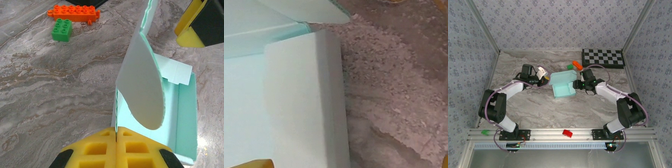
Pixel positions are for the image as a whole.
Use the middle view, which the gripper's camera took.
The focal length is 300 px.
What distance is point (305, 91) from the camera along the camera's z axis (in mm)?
134

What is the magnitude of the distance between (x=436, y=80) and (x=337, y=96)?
0.172 feet

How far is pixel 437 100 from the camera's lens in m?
0.153

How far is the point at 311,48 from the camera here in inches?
5.16

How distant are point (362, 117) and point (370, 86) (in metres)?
0.018

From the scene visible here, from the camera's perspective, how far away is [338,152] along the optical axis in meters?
0.140

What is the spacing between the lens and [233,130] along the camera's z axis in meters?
0.201

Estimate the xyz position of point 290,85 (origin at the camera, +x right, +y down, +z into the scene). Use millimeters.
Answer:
(-20, 0, 137)

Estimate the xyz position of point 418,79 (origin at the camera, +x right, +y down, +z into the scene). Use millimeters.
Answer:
(44, -2, 156)

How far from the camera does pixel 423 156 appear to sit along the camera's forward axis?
15.6cm

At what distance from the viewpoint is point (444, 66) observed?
15.1cm

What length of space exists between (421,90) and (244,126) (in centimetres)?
11.4

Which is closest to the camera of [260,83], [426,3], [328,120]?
[328,120]

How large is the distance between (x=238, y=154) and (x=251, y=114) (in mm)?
28

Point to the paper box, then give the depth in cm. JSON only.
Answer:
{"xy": [225, 105], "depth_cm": 20.3}

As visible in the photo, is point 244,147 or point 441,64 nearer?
point 441,64

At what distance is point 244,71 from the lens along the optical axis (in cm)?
19.5
